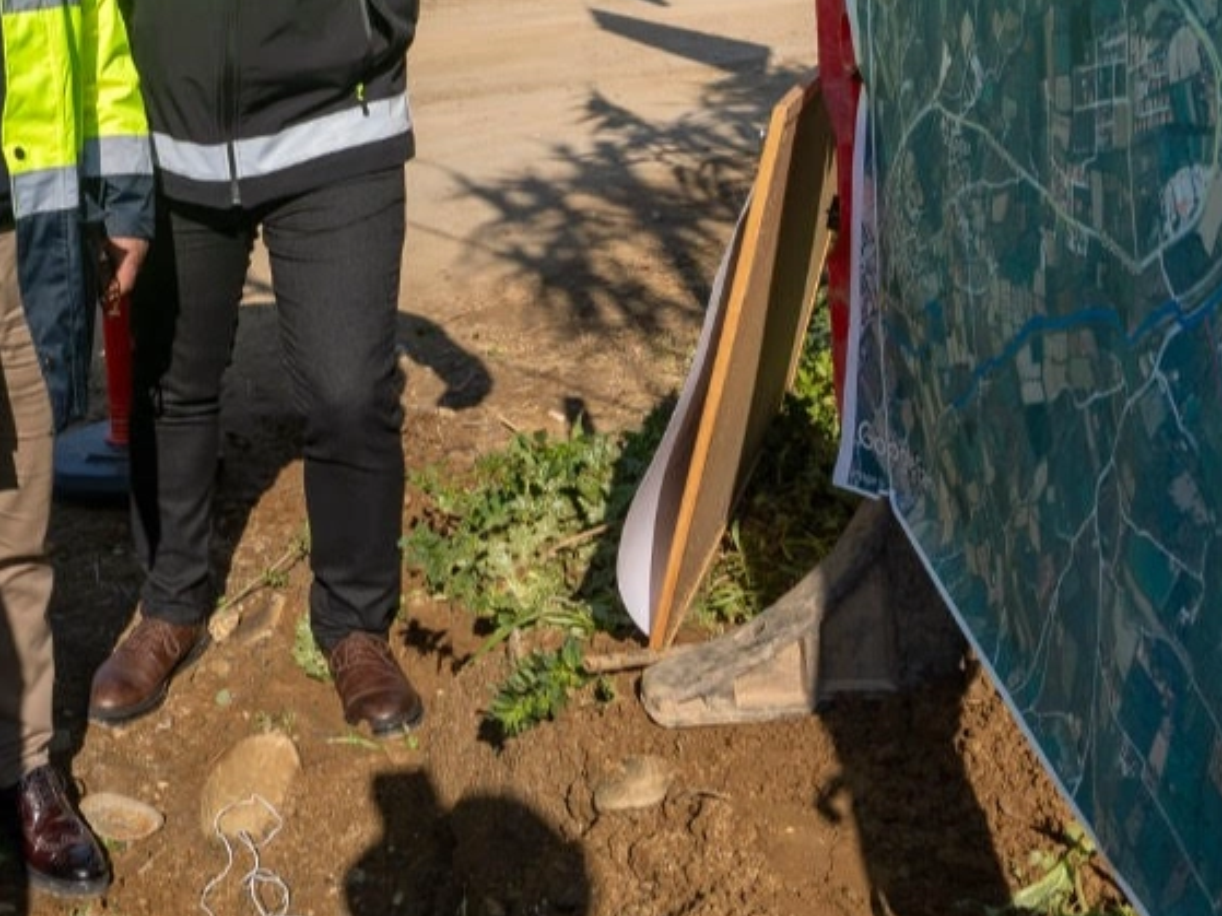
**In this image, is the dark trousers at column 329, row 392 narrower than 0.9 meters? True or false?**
true

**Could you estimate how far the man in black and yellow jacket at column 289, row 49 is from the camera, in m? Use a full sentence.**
The man in black and yellow jacket at column 289, row 49 lies at roughly 2.94 meters from the camera.

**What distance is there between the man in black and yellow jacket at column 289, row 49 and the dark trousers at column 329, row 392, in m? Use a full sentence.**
The man in black and yellow jacket at column 289, row 49 and the dark trousers at column 329, row 392 are 0.50 meters apart.

